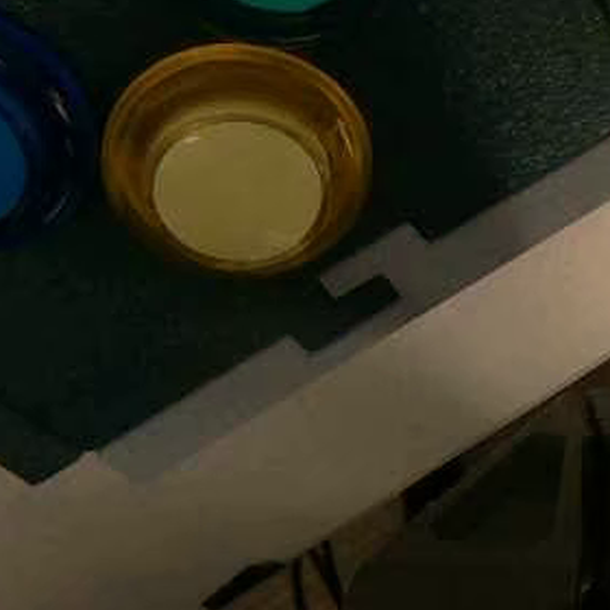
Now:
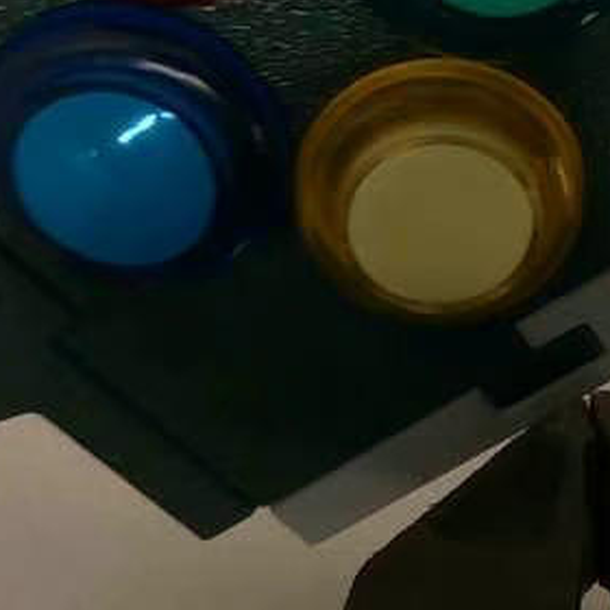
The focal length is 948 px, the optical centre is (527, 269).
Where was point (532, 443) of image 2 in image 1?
on the gripper
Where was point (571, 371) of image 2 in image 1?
moved
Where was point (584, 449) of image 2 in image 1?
on the gripper
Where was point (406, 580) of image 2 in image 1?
on the gripper
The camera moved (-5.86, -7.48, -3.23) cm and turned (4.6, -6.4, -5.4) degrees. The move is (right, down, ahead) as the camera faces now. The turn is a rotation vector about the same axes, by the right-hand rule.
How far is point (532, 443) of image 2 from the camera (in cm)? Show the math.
Same point in image 1: it moves with the camera, so can't triangulate
Estimated depth ≈ 11.4 cm
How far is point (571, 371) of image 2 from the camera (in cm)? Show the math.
Same point in image 1: it moved, so can't triangulate
Estimated depth ≈ 12.7 cm
